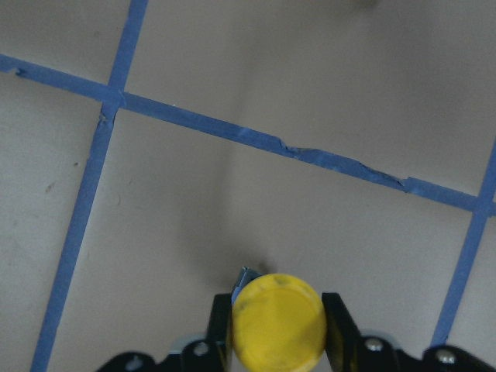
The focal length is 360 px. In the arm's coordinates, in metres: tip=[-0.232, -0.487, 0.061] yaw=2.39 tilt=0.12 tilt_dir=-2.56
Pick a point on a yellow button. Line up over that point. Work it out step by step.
Yellow button: pixel (280, 327)
Spot straight below the gripper: (276, 315)
Offset right in the image ≈ 0.001 m
Offset up in the image ≈ -0.001 m
Image right, in the arm's axes = (cos(yaw), sin(yaw)) = (cos(2.39), sin(2.39)) = (-0.731, 0.683)
Image up, in the arm's axes = (-sin(yaw), cos(yaw)) = (-0.683, -0.731)
Move = offset right · image right + offset up · image up = 0.001 · (-0.731, 0.683) + (-0.001) · (-0.683, -0.731) = (0.000, 0.001) m
Target = tip + move = (-0.232, -0.487) + (0.000, 0.001) = (-0.232, -0.486) m
Length of the move = √(0.000² + 0.001²) = 0.001 m
Lined up before moving (within 0.02 m)? 0.001 < 0.02, so yes
